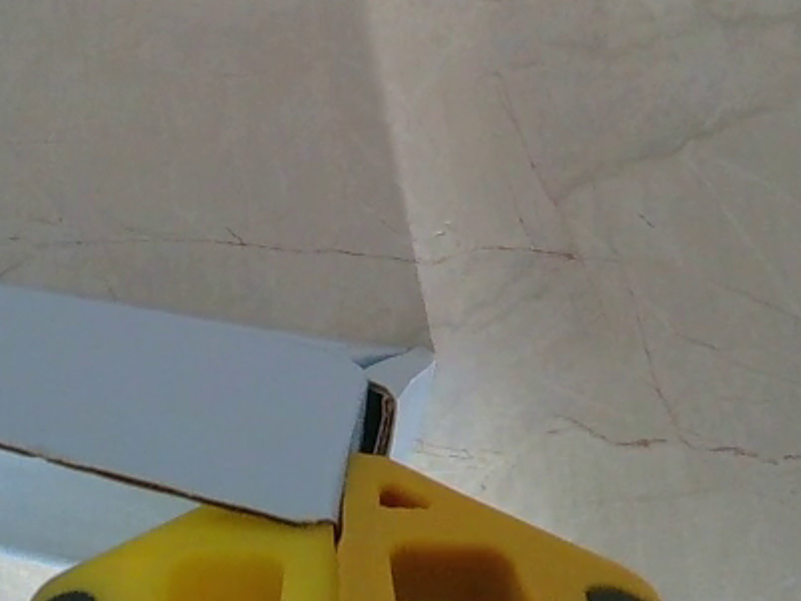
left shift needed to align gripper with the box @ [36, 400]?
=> yep
